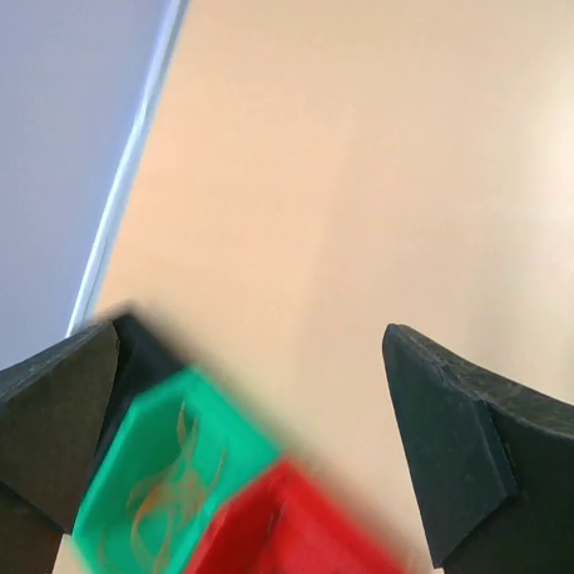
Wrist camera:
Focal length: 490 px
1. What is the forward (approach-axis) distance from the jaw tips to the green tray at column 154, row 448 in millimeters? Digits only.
80
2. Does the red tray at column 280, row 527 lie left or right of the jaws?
right
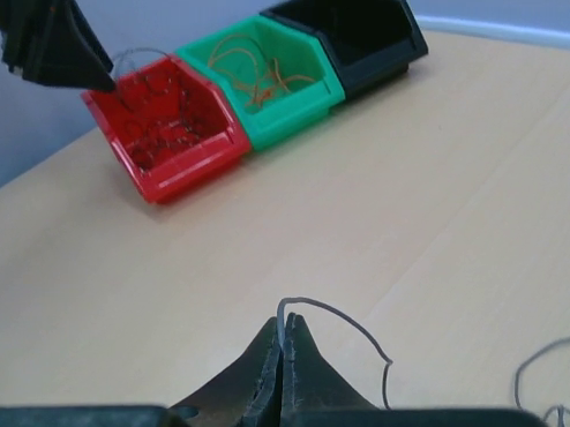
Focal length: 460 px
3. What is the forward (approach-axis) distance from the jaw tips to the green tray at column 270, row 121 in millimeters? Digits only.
338
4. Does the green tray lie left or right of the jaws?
left
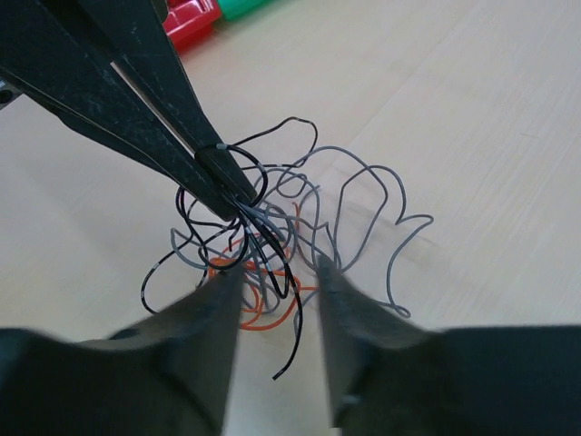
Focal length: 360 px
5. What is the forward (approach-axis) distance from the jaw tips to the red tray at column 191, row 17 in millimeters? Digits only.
325
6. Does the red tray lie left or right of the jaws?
left
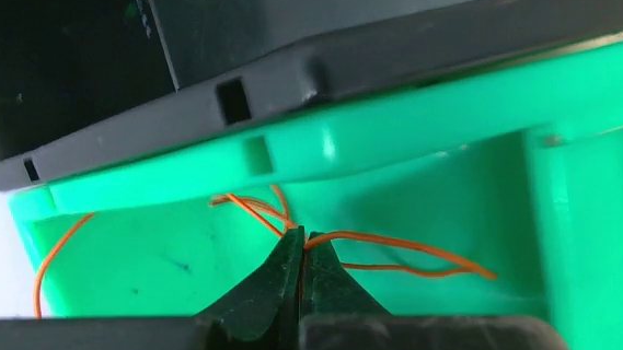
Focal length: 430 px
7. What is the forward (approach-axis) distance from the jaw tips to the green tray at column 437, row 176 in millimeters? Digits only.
8
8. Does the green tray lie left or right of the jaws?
right
